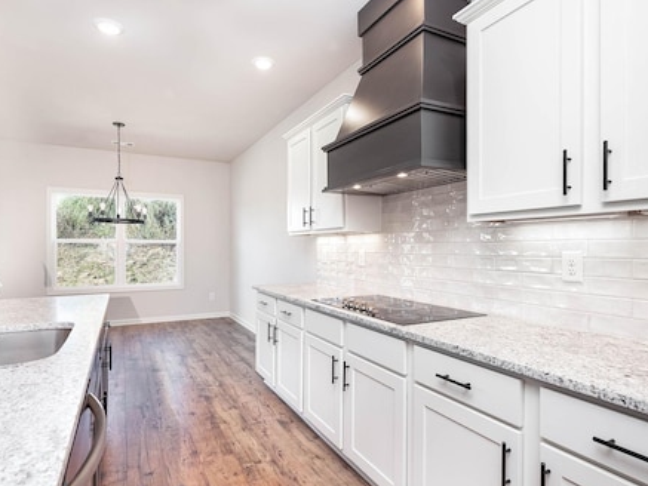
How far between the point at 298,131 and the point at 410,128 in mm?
1684

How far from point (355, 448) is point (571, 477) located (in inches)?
46.6

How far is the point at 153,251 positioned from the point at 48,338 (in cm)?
495

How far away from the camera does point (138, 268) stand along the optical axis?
6.41 meters

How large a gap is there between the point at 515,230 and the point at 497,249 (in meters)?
0.14

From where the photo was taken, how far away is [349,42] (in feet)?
10.0

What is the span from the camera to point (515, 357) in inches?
50.1

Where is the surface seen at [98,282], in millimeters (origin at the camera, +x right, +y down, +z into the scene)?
(-3425, 614, 6158)

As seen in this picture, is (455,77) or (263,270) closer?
(455,77)

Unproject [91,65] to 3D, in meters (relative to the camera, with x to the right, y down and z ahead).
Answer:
(-1.89, -1.42, 3.41)

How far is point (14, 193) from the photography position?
18.6ft

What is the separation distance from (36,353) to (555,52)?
8.01ft

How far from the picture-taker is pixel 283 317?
296 centimetres

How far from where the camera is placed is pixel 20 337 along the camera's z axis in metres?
1.76

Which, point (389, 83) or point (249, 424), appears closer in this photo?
point (389, 83)

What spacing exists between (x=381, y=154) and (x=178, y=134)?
395 centimetres

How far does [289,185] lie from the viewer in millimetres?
3693

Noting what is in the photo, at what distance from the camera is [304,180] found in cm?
338

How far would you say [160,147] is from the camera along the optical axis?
5998 millimetres

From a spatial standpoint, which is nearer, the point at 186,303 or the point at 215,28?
the point at 215,28

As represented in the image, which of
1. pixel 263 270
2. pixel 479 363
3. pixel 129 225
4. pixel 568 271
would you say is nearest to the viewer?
pixel 479 363

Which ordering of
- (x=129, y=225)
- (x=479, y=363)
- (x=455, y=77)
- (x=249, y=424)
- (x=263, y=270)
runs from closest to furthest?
1. (x=479, y=363)
2. (x=455, y=77)
3. (x=249, y=424)
4. (x=263, y=270)
5. (x=129, y=225)

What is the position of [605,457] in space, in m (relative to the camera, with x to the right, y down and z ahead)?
(0.73, 0.55, 1.01)
